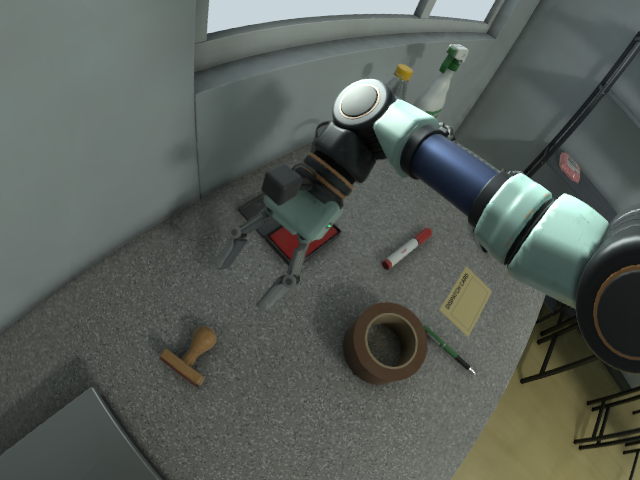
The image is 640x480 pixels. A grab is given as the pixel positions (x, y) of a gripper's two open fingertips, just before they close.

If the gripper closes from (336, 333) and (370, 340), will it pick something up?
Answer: Yes

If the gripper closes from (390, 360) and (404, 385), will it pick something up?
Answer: Yes

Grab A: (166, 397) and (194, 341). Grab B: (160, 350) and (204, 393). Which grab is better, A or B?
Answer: B

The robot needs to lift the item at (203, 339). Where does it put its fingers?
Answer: [[178, 380], [204, 324]]

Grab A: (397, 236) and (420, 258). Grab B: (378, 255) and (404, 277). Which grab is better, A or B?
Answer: A

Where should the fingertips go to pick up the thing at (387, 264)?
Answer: [[400, 241], [413, 257]]

